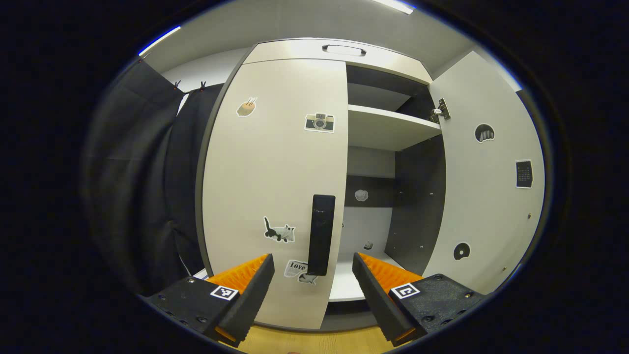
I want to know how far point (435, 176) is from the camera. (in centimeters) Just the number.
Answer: 31.3
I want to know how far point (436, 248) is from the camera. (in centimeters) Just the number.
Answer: 25.6
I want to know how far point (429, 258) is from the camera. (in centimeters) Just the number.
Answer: 26.9
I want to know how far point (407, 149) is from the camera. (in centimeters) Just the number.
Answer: 46.9
